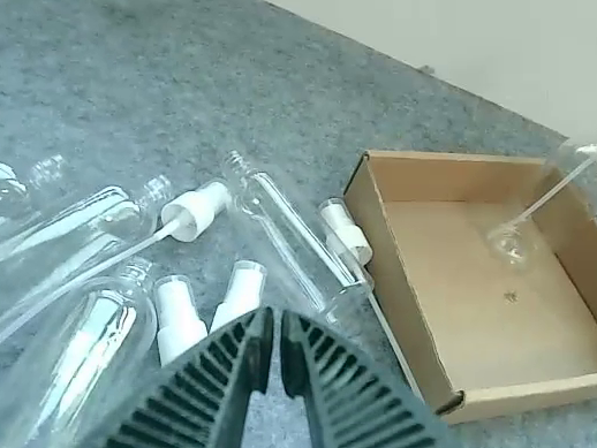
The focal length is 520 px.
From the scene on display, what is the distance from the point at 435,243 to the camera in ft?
1.093

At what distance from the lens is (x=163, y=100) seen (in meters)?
0.352

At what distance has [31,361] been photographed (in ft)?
0.742

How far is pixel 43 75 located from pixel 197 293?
0.605 feet

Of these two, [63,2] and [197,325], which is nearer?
[197,325]

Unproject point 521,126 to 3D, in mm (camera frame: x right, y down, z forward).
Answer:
(197, -87, 454)

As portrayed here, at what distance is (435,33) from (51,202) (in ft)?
1.098

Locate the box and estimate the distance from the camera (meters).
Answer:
(486, 279), 0.326 meters

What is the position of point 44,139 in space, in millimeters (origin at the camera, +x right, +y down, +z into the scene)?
(-146, -48, 304)

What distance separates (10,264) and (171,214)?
7.7cm

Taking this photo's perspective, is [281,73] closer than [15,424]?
No

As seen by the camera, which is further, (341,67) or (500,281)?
(341,67)

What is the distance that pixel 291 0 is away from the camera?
467 mm

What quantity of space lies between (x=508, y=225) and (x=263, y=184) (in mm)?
176

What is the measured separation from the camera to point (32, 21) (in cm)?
36.8

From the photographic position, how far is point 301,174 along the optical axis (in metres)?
0.343

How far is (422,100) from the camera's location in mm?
435

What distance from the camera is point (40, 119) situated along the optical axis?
0.314 meters
